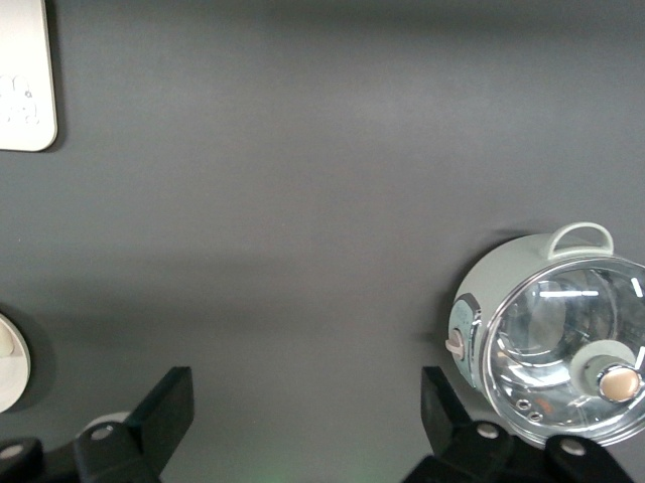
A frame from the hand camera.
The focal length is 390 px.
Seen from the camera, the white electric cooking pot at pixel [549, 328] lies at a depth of 53.8 cm.
